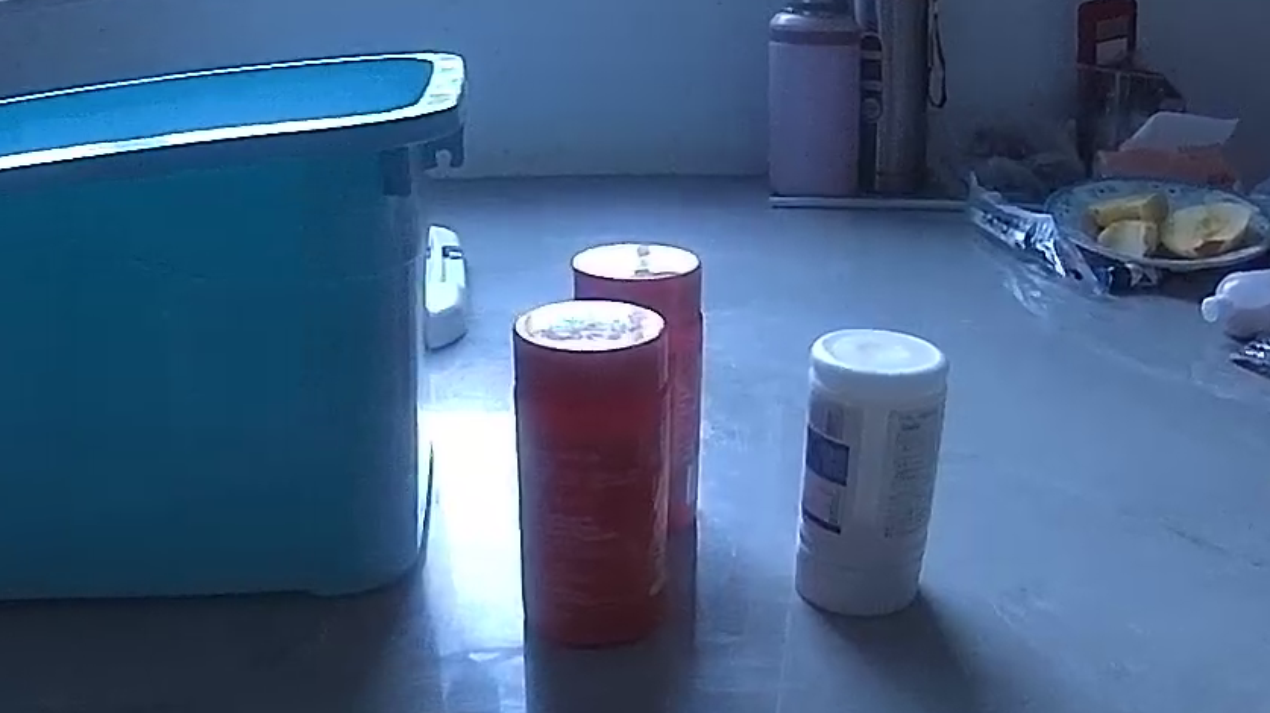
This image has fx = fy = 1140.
Along a one-metre shelf, which could you line up more of, end to end: the white bottle at (870, 475) or the teal plastic bin at (58, 376)?
the white bottle
Which would less easily pass through a narrow gap, the teal plastic bin at (58, 376) or the white bottle at (870, 475)?
the teal plastic bin
